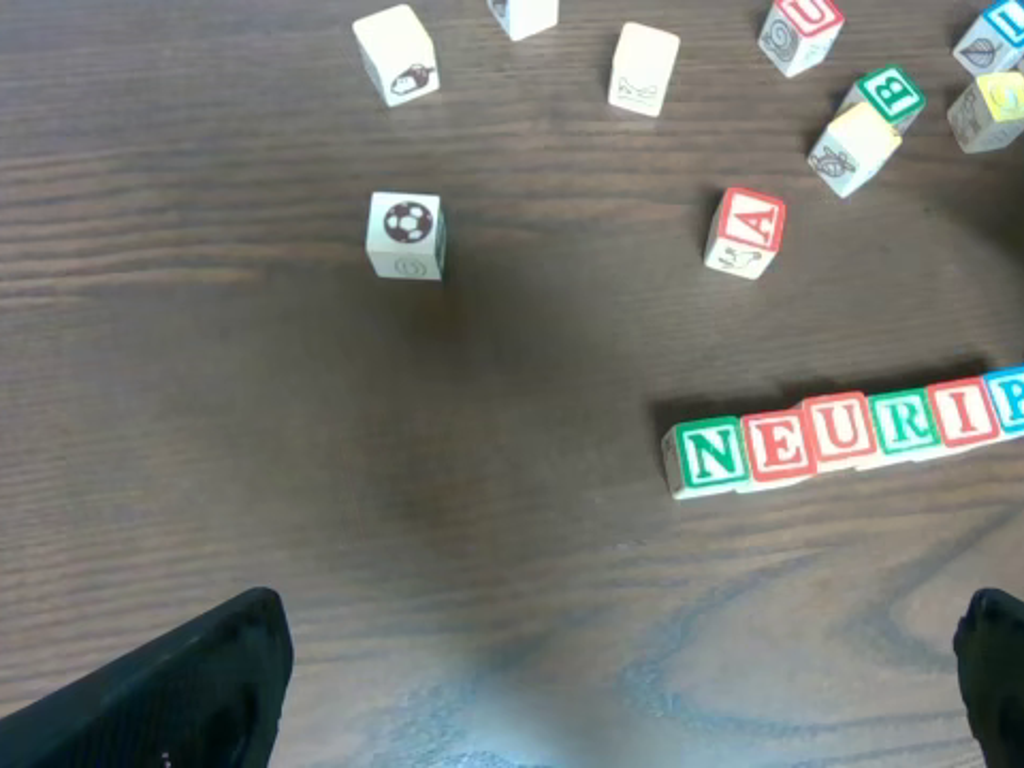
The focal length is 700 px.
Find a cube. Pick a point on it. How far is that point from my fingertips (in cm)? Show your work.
Where the fingertips would meet: at (611, 630), depth ≈ 9.5 cm
Cube: at (743, 229), depth ≈ 33.0 cm
Forward = object depth − fingertip depth = 33.0 − 9.5 = 23.5 cm
Right of the fingertips ≈ 6.1 cm
Down from the fingertips ≈ -10.8 cm
Total distance = √(forward² + right² + down²) = √(23.5² + 6.1² + (-10.8)²) = 26.6 cm
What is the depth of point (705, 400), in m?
0.335
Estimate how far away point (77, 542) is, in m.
0.284
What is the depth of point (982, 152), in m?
0.398
